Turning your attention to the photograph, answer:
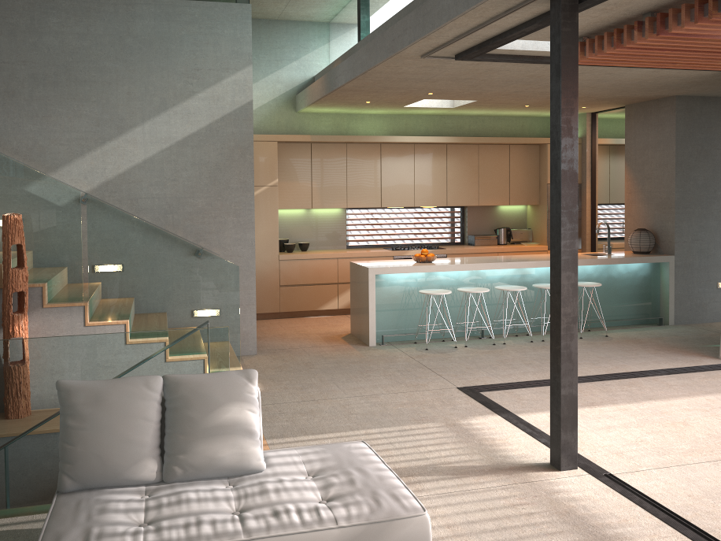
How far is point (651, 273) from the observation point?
9.19m

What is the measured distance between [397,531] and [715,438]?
10.4 feet

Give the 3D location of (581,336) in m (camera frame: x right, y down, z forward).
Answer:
(2.61, 0.77, 8.37)

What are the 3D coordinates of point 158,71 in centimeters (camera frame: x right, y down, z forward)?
(-210, -207, 705)

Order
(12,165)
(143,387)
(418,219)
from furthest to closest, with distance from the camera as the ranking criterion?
(418,219) → (12,165) → (143,387)

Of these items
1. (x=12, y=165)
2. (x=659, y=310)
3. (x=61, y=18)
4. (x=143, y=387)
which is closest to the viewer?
(x=143, y=387)

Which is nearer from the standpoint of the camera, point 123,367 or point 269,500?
point 269,500

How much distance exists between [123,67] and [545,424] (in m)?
5.25

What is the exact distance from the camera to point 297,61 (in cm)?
1008

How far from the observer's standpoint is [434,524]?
378cm

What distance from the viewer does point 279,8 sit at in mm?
9306

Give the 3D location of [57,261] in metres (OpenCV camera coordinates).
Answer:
(-2.52, -0.08, 5.76)

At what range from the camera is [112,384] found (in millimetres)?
3329

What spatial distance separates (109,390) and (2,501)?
3.81 ft

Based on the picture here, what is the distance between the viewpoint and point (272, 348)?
313 inches

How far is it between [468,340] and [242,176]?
3.26 m

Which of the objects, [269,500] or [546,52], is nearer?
[269,500]

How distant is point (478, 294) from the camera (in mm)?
8187

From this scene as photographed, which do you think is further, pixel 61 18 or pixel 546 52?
pixel 61 18

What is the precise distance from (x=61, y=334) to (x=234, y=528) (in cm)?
350

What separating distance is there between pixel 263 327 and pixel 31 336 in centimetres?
379

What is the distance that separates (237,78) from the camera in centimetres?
729

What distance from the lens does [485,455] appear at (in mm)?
4741
